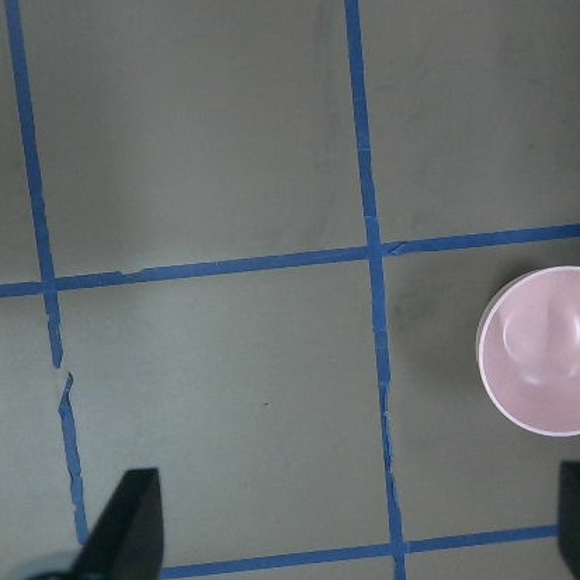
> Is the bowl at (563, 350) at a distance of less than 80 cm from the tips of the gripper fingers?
Yes.
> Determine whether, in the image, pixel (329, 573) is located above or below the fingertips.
Below.
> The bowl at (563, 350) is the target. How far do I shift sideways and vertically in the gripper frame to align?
Right by 18.2 cm / down by 5.8 cm.
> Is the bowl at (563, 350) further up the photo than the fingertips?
Yes.
